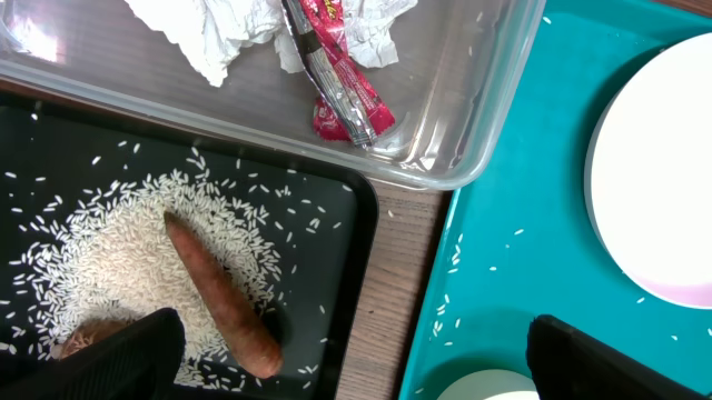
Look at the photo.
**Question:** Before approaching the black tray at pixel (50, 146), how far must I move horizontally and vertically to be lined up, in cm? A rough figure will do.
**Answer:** 20cm to the left, 0cm up.

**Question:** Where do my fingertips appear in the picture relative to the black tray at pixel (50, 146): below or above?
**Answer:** Below.

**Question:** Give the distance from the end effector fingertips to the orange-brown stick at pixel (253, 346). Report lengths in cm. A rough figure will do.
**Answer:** 16cm.

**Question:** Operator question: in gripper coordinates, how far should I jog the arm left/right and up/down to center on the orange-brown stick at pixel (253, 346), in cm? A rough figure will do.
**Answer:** 7cm to the left, 11cm down.

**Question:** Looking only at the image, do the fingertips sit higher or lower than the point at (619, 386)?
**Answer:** Higher.

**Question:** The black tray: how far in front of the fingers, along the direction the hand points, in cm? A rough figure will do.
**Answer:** 16cm.

